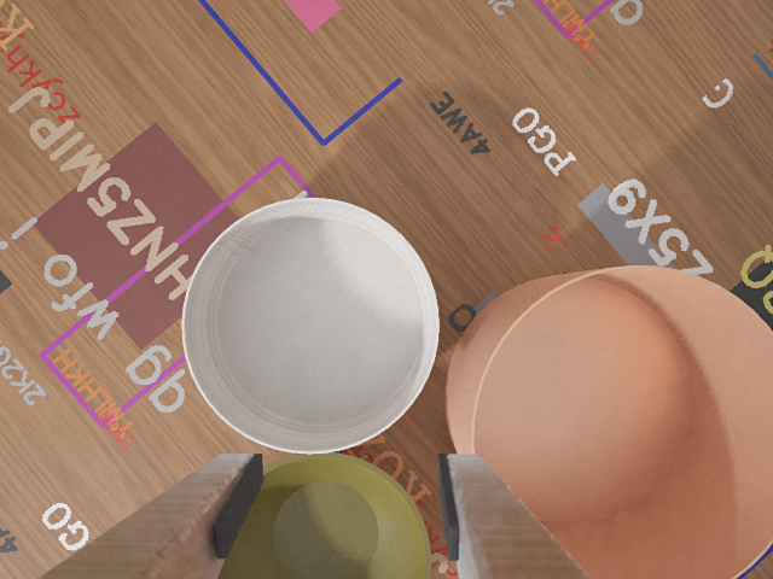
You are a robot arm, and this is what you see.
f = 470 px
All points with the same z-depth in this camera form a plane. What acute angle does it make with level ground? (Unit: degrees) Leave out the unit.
2
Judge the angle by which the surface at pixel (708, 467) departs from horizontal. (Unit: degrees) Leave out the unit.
89
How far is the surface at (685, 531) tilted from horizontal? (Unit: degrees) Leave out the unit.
90
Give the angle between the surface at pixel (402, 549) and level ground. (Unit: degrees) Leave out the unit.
49
